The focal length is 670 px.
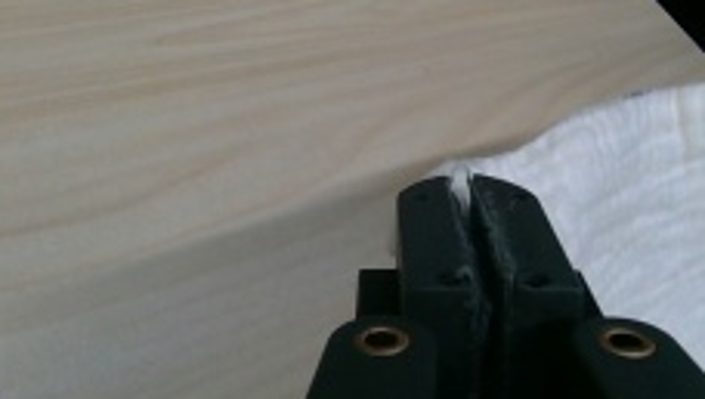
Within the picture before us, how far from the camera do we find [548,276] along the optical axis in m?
0.083

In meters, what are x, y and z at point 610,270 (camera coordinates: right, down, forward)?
(0.082, 0.022, 0.207)

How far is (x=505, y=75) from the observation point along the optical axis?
0.958 feet

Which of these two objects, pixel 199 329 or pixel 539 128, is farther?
pixel 539 128

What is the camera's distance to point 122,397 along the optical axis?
6.35 inches

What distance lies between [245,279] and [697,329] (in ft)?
0.511

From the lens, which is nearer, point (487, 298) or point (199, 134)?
point (487, 298)

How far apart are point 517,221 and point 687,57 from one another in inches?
12.98

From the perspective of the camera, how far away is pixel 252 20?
252mm

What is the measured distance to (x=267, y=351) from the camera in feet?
0.592

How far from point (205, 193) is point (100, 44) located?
0.205ft

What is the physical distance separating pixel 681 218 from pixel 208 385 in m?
0.155

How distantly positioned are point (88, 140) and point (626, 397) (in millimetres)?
173

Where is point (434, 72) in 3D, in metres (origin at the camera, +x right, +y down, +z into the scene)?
(0.034, -0.052, 0.274)

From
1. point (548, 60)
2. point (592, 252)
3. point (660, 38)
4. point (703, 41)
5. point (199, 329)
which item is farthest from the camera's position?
point (703, 41)

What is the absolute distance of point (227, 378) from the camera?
173mm

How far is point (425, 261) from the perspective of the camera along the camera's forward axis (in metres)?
0.088

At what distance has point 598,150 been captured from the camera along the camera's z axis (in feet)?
0.633

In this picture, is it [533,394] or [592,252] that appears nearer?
[533,394]

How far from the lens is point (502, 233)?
93mm

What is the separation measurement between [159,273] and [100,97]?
61mm

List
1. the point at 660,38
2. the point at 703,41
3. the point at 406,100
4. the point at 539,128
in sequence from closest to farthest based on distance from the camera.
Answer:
the point at 406,100 → the point at 539,128 → the point at 660,38 → the point at 703,41

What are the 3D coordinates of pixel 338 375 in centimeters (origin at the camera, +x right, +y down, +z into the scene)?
(-0.1, 1.8, 6.8)
